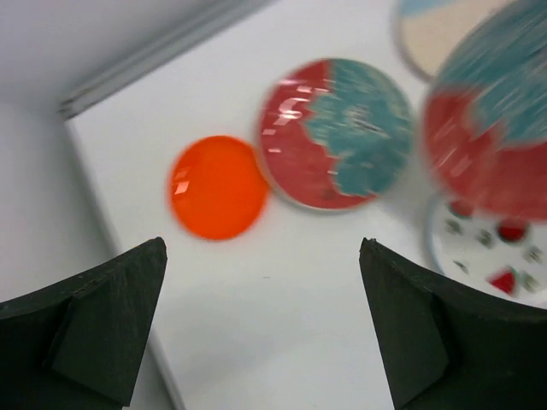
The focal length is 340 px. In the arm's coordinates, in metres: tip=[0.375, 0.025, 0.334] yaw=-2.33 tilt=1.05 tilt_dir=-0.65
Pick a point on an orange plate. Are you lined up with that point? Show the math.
Orange plate: at (217, 184)
Going straight down, the gripper lands at: (315, 257)
Offset right in the image ≈ -0.139 m
Offset up in the image ≈ 0.108 m
Image right, in the arm's axes = (cos(yaw), sin(yaw)) = (cos(-2.33), sin(-2.33)) = (-0.688, -0.725)
Image up, in the arm's axes = (-sin(yaw), cos(yaw)) = (0.725, -0.688)
Move = offset right · image right + offset up · image up = -0.139 · (-0.688, -0.725) + 0.108 · (0.725, -0.688) = (0.174, 0.026) m
Target = tip + move = (0.375, 0.025) + (0.174, 0.026) = (0.549, 0.051) m
Length of the move = √(0.174² + 0.026²) = 0.176 m
Lined up (within 0.02 m)? 0.176 ≥ 0.02, so no
